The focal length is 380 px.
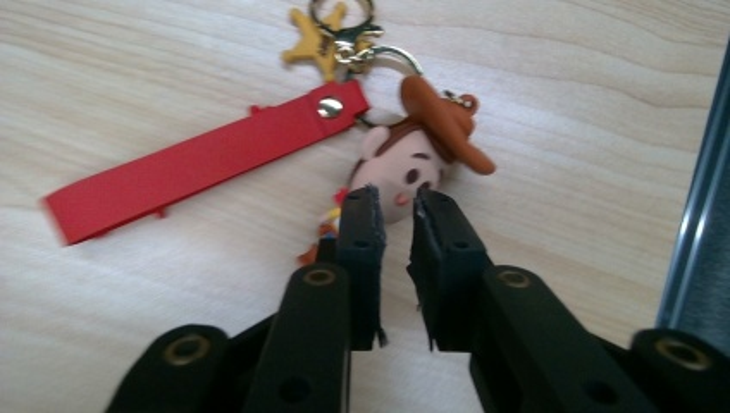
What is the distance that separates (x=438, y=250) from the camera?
79 millimetres

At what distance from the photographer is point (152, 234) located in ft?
0.421

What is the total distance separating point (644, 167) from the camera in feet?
0.486

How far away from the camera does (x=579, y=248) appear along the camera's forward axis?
14.5 cm

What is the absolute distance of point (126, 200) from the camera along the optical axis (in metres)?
0.115

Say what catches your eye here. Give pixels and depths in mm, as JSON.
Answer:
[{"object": "yellow star charm", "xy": [314, 45], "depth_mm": 133}, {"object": "red strap", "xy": [197, 167], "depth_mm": 121}]

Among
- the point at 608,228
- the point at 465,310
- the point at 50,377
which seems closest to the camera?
the point at 465,310

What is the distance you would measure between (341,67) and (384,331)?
0.315 feet

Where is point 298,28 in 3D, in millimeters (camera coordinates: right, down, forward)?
(-24, -64, 134)

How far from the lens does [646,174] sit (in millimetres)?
148

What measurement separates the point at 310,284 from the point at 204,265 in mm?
76

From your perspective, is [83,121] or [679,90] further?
[679,90]

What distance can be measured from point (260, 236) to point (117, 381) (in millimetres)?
69

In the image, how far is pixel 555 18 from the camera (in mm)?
144

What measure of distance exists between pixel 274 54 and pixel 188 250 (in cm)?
7.5

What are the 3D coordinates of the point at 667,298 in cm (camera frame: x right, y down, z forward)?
(13.7, 4.2, 16.8)

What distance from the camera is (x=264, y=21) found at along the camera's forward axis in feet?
0.435

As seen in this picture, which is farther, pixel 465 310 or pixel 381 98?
pixel 381 98
